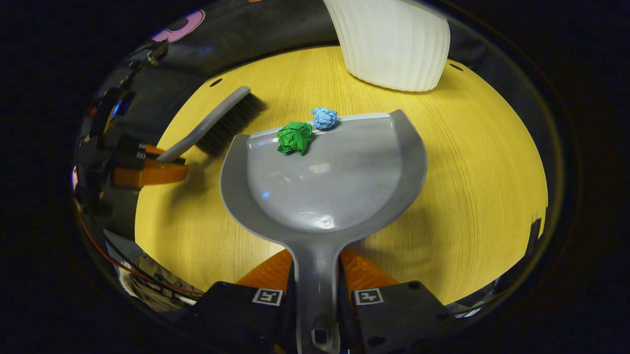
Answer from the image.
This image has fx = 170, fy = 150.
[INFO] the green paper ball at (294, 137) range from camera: 6.9 inches.
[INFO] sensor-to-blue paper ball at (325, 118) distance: 6.8 inches.
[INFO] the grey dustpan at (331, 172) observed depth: 6.6 inches.
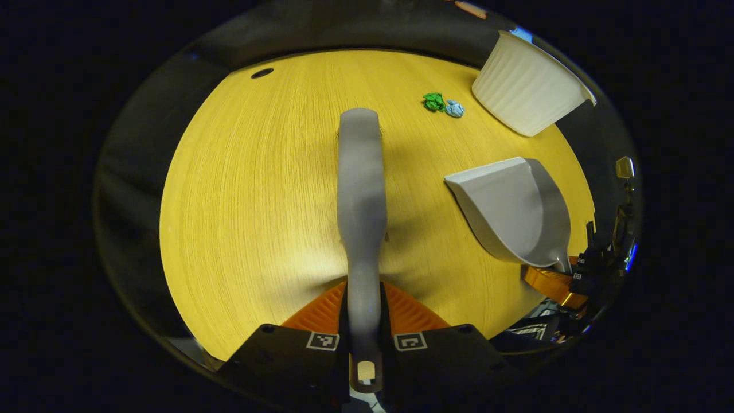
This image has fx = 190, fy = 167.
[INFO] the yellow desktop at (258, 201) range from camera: 6.0 inches.
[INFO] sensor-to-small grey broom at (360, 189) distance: 4.8 inches.
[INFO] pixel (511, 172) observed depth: 7.9 inches.
